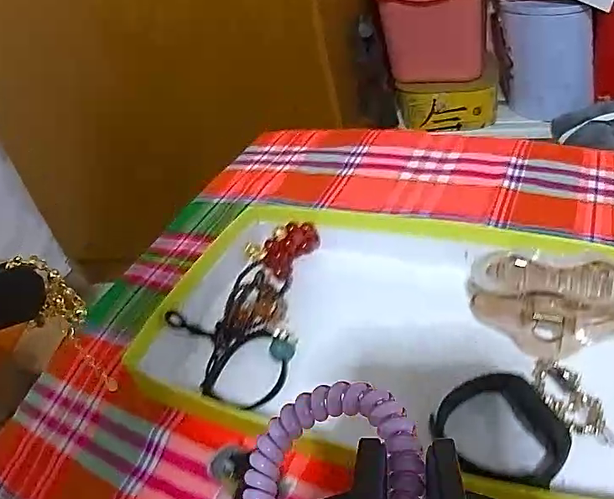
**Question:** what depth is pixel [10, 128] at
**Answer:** Estimated at 100.7 centimeters.

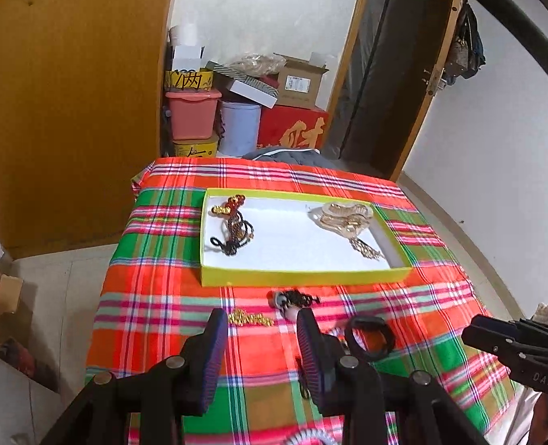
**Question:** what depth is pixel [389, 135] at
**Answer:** Estimated at 191.8 centimeters.

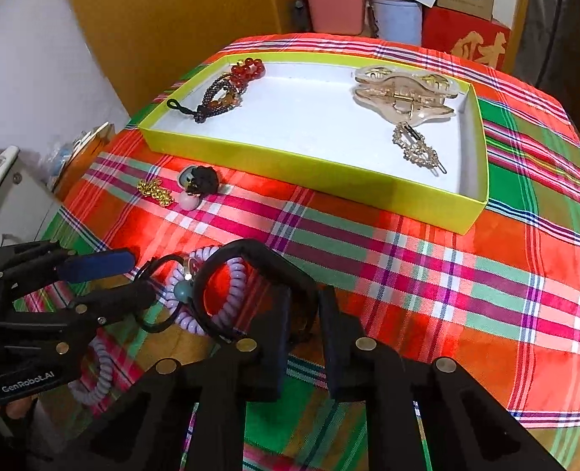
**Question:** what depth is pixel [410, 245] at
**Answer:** Estimated at 13.7 centimeters.

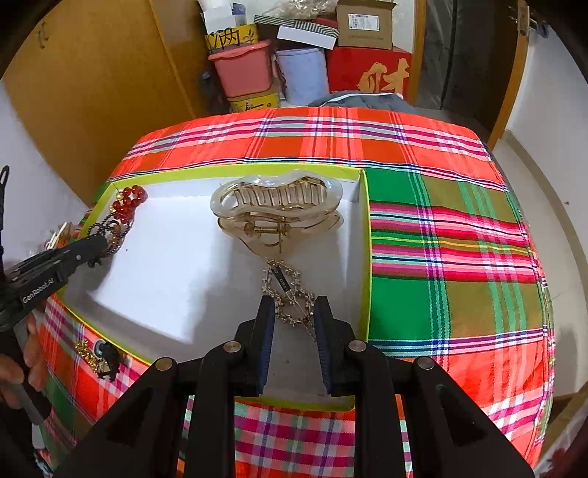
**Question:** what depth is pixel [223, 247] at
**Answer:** Estimated at 16.7 centimeters.

